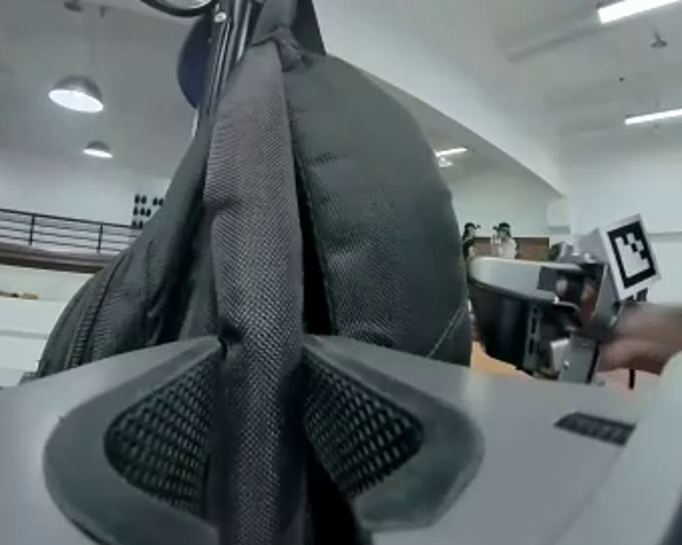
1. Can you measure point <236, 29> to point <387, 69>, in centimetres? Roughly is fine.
Roughly 184 centimetres
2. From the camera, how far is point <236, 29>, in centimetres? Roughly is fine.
Roughly 18 centimetres
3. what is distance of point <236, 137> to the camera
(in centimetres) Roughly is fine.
Roughly 10 centimetres
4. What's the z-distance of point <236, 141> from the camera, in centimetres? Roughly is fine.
Roughly 10 centimetres
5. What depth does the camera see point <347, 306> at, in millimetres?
Roughly 120 millimetres
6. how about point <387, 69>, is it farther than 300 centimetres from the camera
No
